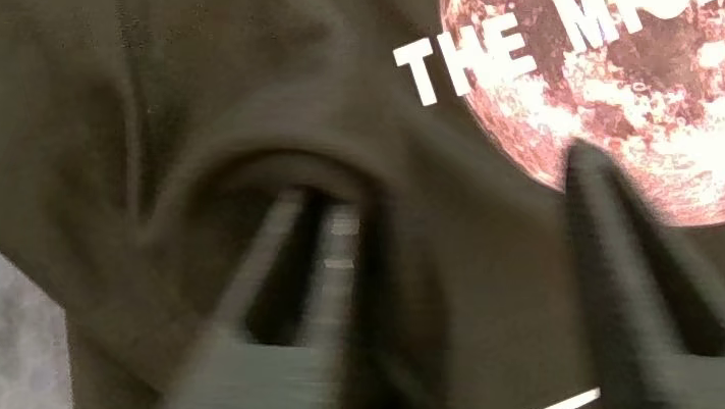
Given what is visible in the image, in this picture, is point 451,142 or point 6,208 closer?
point 6,208

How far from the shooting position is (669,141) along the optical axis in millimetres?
181

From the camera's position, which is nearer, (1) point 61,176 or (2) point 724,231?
(1) point 61,176

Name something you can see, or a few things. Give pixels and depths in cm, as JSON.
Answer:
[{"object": "white text", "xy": [571, 29], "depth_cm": 19.0}]

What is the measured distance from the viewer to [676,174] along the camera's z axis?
0.590 ft

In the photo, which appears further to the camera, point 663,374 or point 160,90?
point 160,90

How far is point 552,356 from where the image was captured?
0.566ft

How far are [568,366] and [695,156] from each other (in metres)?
0.069

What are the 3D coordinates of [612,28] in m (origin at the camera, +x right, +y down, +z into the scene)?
(0.074, -0.052, 0.188)

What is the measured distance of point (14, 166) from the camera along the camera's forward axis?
14.9cm

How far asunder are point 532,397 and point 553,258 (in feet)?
0.121

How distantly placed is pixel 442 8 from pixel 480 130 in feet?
0.127

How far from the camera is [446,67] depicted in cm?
19.1

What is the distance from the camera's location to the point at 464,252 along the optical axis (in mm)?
180

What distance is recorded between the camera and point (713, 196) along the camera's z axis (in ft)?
0.581

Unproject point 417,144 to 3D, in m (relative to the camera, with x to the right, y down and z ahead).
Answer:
(0.016, -0.017, 0.187)

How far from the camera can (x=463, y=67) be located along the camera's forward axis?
19.1 centimetres

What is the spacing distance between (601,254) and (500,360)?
9.0 cm
